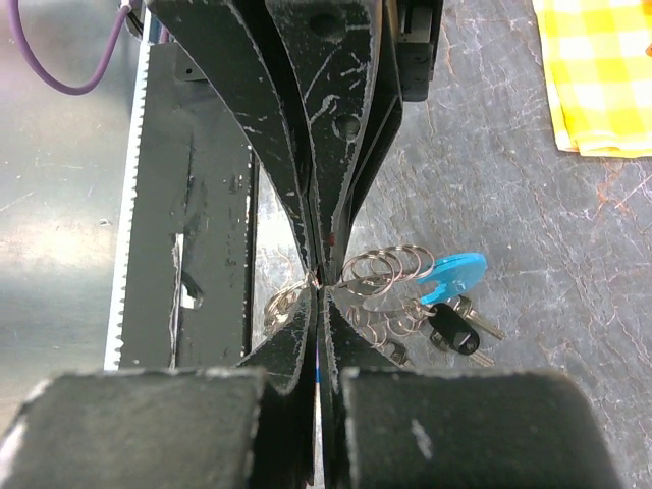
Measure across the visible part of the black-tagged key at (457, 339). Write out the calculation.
Physical span ≈ 4.0 cm
Endpoints: (433, 317), (472, 353)
Span in the image = √((472 - 433)² + (353 - 317)²) = 53 px
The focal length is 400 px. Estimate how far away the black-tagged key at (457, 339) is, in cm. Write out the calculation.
Depth = focal length · physical span / span in the image = 400 · 4.0 / 53 = 30.2 cm
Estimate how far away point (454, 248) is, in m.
0.33
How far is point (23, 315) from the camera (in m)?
0.37
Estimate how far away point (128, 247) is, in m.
0.37
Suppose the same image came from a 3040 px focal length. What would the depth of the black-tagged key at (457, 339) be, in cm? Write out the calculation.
Depth = focal length · physical span / span in the image = 3040 · 4.0 / 53 = 229.4 cm
